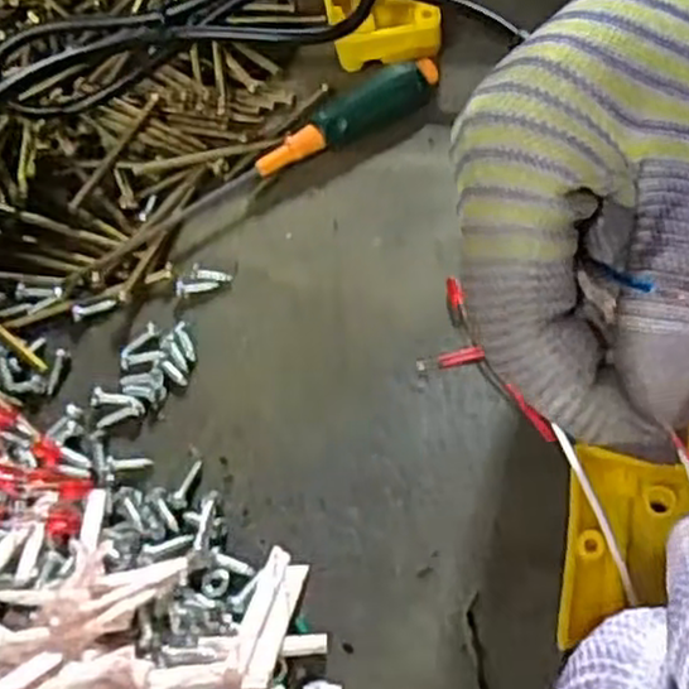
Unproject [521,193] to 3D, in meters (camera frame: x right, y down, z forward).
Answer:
(0.036, -0.031, 0.179)

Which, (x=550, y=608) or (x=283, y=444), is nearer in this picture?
(x=550, y=608)

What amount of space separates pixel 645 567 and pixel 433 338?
0.308 ft

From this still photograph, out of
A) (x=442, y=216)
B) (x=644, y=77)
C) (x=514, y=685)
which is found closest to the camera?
(x=644, y=77)

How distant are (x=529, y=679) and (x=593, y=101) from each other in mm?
144

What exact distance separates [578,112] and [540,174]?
0.052ft

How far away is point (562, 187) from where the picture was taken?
178 mm

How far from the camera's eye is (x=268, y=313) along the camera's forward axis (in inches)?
11.95

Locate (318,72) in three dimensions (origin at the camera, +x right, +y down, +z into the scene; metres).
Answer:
(-0.011, -0.111, 0.357)

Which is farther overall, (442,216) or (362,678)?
(442,216)

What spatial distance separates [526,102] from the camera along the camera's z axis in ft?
0.585

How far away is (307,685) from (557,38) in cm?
17.0

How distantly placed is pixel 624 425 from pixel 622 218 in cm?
4.7

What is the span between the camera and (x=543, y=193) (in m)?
0.178

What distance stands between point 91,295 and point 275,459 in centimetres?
9.0

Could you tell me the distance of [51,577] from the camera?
0.264 m

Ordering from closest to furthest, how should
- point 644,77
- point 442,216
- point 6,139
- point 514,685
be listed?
point 644,77, point 514,685, point 442,216, point 6,139

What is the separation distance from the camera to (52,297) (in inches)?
12.57

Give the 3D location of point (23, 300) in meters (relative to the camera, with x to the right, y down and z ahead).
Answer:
(-0.104, -0.017, 0.321)

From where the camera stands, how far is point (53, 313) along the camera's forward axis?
31.7 centimetres

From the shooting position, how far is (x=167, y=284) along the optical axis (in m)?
0.313

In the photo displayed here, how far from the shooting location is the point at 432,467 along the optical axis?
266mm
